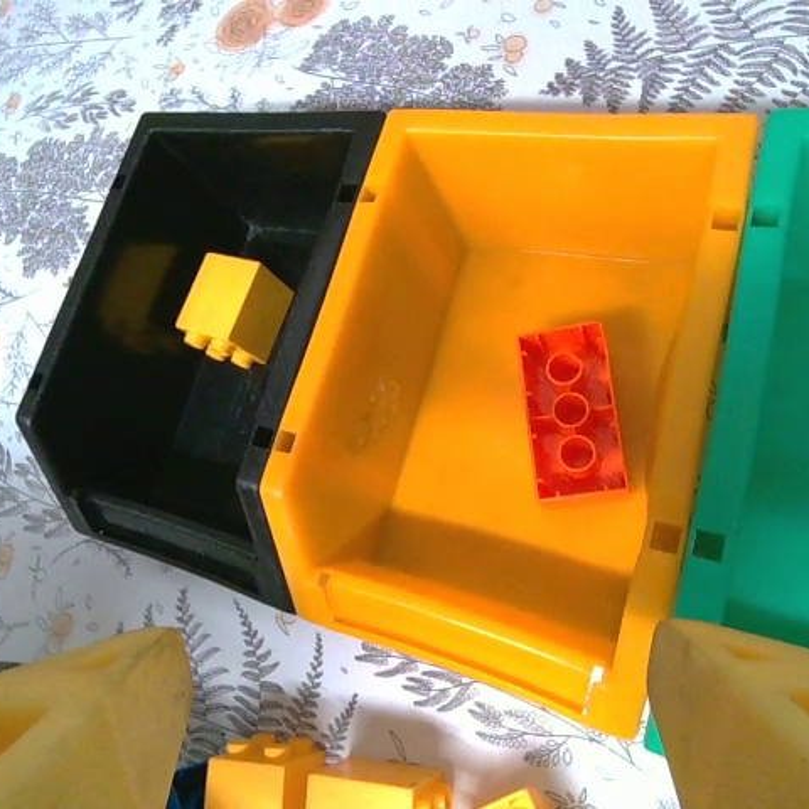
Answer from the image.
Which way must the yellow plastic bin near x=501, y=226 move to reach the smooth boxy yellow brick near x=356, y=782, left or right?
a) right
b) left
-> b
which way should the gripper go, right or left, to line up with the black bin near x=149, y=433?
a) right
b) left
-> b
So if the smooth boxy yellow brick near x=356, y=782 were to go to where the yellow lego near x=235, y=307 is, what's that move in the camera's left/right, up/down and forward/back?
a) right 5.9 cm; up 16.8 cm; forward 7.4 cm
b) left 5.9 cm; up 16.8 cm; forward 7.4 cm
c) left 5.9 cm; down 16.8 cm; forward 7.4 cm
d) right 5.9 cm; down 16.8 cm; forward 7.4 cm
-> b
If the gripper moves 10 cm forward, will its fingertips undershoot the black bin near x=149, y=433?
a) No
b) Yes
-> b
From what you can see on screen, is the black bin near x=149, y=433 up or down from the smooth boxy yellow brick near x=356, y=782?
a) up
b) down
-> a
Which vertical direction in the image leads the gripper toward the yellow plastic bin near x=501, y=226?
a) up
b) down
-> a
